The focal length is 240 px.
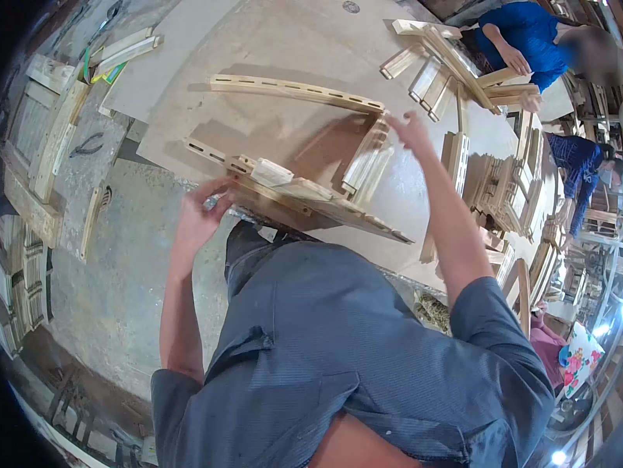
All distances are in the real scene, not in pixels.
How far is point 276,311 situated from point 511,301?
1.35 meters

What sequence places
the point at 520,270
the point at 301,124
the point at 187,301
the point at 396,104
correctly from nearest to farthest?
the point at 187,301
the point at 301,124
the point at 396,104
the point at 520,270

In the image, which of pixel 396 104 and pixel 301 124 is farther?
pixel 396 104

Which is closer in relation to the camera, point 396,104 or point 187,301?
point 187,301

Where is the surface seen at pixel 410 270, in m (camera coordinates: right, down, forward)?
(0.302, 0.115, 0.688)

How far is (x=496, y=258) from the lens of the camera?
71.6cm

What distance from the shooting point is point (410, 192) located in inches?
24.44

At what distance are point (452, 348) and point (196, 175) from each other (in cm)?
55.6

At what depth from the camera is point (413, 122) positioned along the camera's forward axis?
17.68 inches

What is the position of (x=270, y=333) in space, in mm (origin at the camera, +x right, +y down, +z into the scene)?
(-45, 102, 232)

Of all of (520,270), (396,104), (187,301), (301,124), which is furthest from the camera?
(520,270)

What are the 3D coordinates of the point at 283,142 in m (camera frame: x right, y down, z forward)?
(-0.068, -0.208, 0.517)

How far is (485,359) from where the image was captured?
0.587 ft

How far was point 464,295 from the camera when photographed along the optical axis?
0.29 meters

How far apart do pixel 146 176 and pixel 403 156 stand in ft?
4.18

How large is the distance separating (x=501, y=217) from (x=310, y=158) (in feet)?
2.27

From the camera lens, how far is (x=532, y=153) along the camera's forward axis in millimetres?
787

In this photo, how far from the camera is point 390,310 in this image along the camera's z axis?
279 millimetres

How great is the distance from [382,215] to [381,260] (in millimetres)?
126

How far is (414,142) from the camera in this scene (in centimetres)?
42.5

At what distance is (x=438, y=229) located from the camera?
381 mm

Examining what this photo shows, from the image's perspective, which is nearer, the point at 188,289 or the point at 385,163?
the point at 188,289

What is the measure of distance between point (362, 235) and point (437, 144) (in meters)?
0.39
